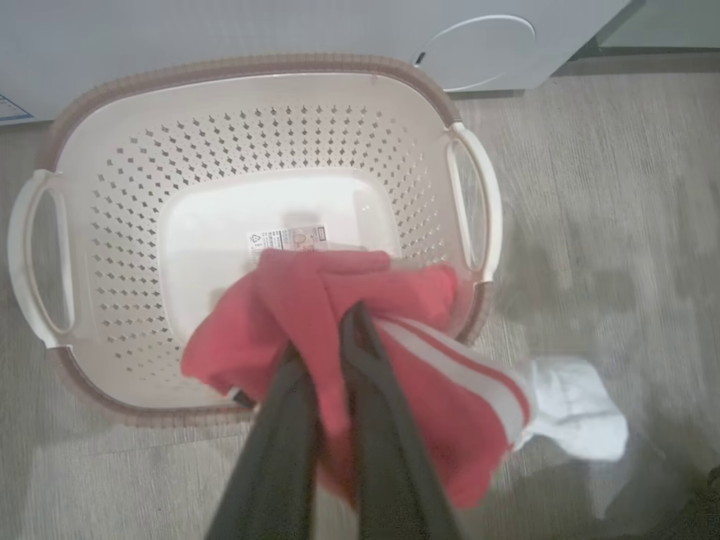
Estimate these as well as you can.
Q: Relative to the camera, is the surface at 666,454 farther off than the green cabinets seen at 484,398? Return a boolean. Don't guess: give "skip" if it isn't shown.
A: skip
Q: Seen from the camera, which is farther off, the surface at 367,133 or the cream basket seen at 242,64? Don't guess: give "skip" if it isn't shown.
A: The surface at 367,133
